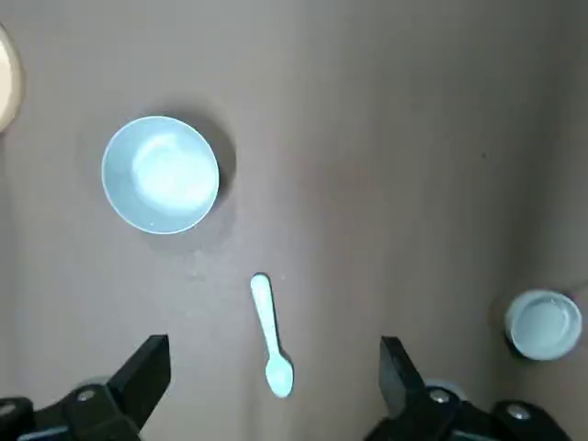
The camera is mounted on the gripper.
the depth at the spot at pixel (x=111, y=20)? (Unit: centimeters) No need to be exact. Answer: It's 37 centimeters away.
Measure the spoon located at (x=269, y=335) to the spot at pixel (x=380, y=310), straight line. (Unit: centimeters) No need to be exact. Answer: About 14 centimeters, straight-line.
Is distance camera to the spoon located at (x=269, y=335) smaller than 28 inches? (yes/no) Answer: Yes.
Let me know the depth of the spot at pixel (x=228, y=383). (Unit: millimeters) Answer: Its depth is about 451 millimeters.
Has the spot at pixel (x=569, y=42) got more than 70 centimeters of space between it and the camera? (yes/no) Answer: No.
